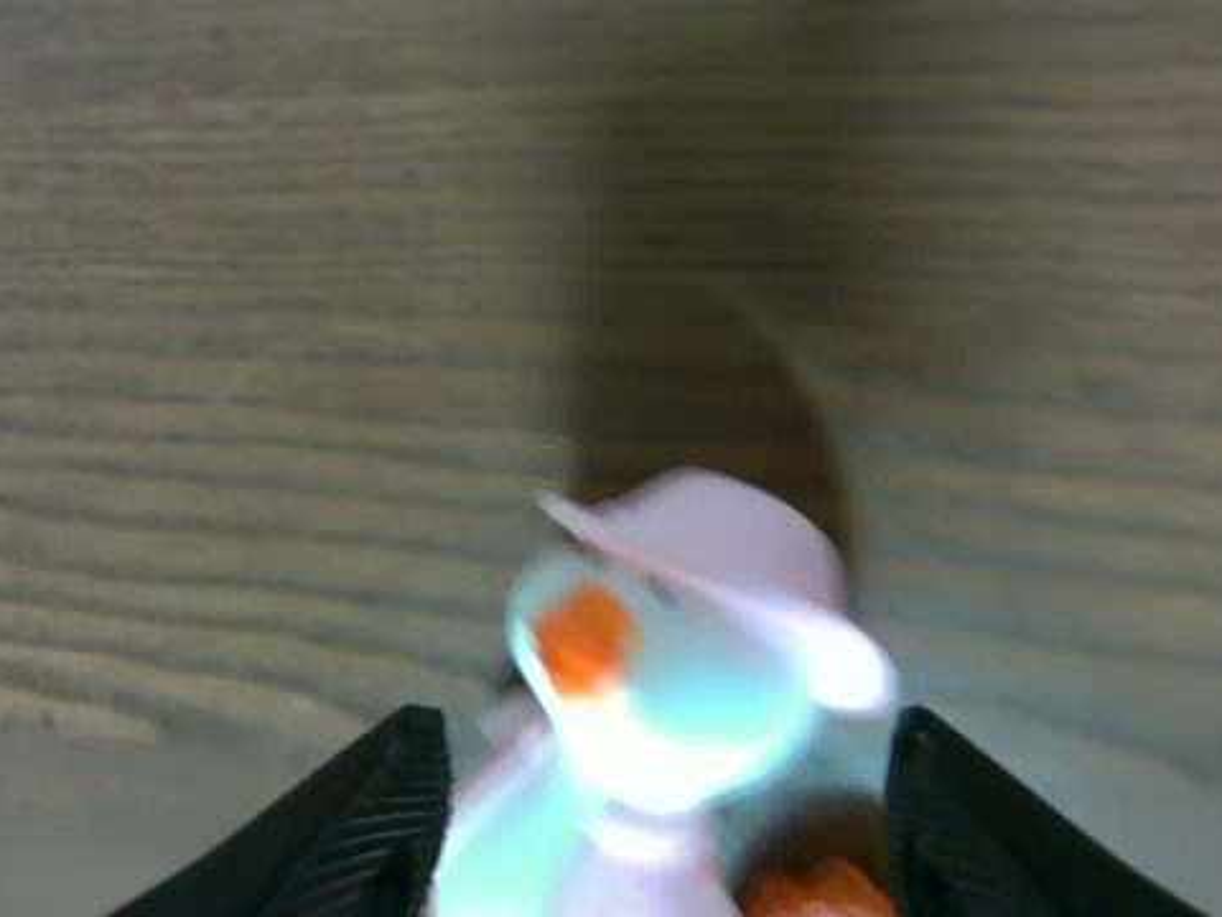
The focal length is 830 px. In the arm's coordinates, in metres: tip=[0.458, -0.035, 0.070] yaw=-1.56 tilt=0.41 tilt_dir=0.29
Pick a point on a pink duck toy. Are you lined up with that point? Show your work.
Pink duck toy: pixel (568, 803)
Spot straight below the gripper: (677, 635)
Offset right in the image: about -0.022 m
Offset up in the image: about -0.037 m
Image right, in the arm's axes = (cos(yaw), sin(yaw)) = (cos(-1.56), sin(-1.56)) = (0.011, -1.000)
Image up, in the arm's axes = (-sin(yaw), cos(yaw)) = (1.000, 0.011)
Move = offset right * image right + offset up * image up = -0.022 * (0.011, -1.000) + (-0.037) * (1.000, 0.011) = (-0.037, 0.022) m
Target = tip + move = (0.458, -0.035) + (-0.037, 0.022) = (0.421, -0.013) m
Distance to move = sqrt((-0.037)^2 + 0.022^2) = 0.043 m
Lined up (within 0.02 m)? 0.043 >= 0.02, so no
